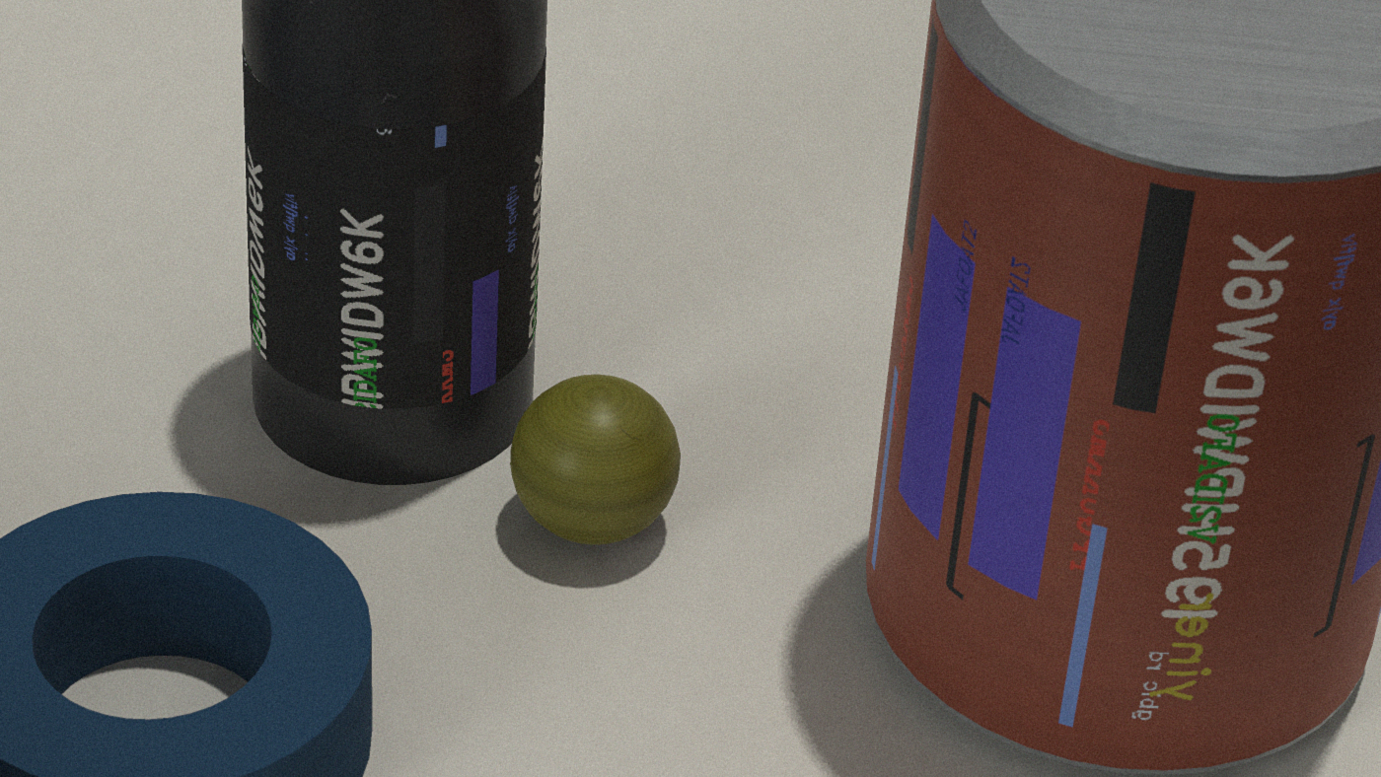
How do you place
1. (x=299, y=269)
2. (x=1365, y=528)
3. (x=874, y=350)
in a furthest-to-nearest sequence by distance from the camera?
(x=874, y=350), (x=299, y=269), (x=1365, y=528)

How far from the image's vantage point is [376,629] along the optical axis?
51.3 cm

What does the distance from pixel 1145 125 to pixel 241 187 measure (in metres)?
0.208

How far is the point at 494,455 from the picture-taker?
0.543 m

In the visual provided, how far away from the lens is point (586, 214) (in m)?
0.593

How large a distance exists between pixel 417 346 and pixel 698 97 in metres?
0.117

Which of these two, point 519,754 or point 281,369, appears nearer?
point 519,754

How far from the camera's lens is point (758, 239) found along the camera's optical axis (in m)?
0.590

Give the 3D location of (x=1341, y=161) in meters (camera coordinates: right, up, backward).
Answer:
(0.078, 0.027, -0.430)

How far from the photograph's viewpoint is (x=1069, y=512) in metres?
0.467

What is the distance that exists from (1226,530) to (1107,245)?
4.8cm

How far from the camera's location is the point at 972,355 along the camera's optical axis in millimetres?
465

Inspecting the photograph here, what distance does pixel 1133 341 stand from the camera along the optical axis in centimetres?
44.7

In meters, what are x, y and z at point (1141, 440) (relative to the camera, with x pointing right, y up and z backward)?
(0.058, -0.007, -0.456)

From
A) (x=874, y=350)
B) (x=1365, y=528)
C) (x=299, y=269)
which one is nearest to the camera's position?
(x=1365, y=528)

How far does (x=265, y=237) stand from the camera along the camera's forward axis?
0.519 meters

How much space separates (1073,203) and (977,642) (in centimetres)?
7.7

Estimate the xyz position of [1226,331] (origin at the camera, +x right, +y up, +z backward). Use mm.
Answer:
(67, 7, -444)

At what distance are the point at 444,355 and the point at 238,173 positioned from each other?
0.088 meters

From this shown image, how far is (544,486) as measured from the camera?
0.516 metres

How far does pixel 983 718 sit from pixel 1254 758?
1.49 inches

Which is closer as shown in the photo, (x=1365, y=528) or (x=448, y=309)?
(x=1365, y=528)

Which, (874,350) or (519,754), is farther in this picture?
(874,350)
